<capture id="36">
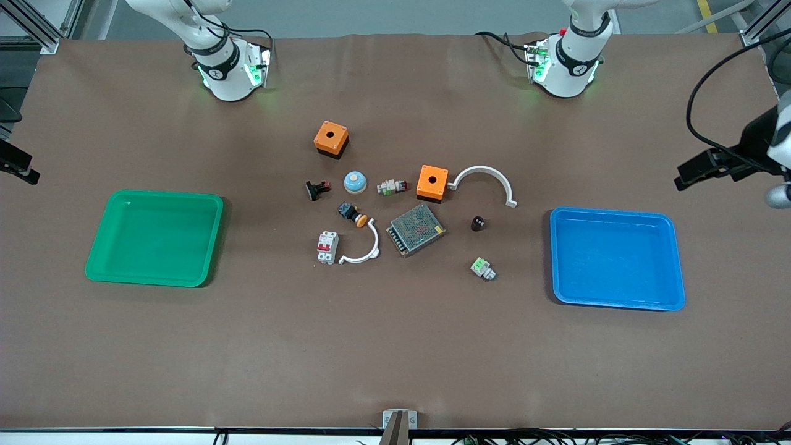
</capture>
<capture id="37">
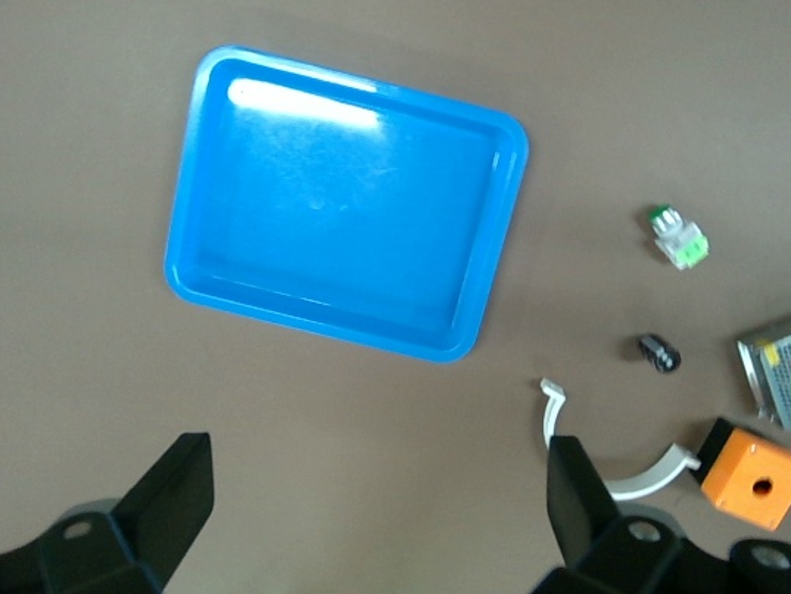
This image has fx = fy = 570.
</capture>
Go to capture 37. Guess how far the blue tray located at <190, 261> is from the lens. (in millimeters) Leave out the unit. 603
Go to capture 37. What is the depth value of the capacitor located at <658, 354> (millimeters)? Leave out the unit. 580
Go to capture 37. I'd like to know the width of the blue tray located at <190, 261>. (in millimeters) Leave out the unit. 332
